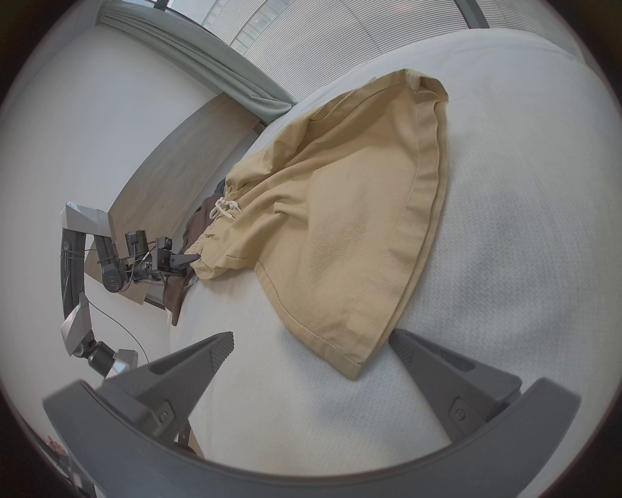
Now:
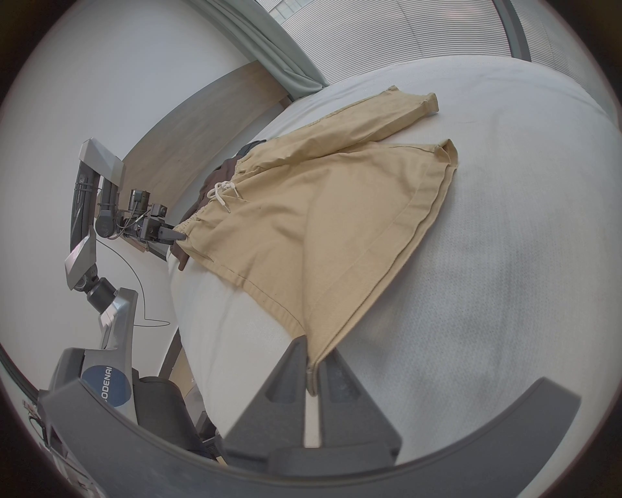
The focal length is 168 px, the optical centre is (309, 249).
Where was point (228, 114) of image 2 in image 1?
[204, 151]
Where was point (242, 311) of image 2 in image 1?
[225, 390]
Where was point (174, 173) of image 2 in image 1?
[159, 220]
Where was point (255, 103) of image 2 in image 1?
[229, 135]
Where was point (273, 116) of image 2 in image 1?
[249, 144]
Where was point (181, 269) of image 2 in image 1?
[174, 324]
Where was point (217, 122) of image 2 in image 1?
[195, 160]
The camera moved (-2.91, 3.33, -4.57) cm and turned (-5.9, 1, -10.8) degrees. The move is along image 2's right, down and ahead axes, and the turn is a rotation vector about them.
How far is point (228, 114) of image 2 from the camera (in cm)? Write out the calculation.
Match in image 1: (204, 151)
Lens distortion: too large to triangulate
Estimated depth ≈ 82.1 cm
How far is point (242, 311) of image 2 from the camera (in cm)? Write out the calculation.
Match in image 1: (225, 390)
Lens distortion: too large to triangulate
Estimated depth ≈ 17.9 cm
